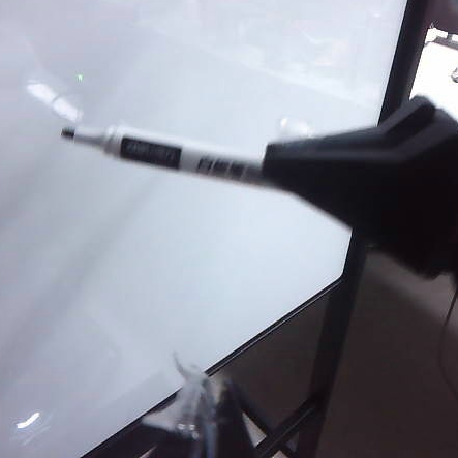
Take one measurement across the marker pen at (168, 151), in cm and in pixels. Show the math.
True size: about 1.4 cm
Edges: (165, 167), (172, 137)
Size in the image = sqrt((172 - 165)^2 + (167 - 137)^2) = 31 px
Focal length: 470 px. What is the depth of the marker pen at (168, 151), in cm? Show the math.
Distance from the camera = focal length * true size / size in the image = 470 * 1.4 / 31 = 21.2 cm
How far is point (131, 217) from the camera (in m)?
0.383
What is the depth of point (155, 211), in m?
0.399
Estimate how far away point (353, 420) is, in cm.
131.6
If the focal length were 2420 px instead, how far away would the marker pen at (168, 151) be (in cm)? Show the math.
Distance from the camera = focal length * true size / size in the image = 2420 * 1.4 / 31 = 109.3 cm
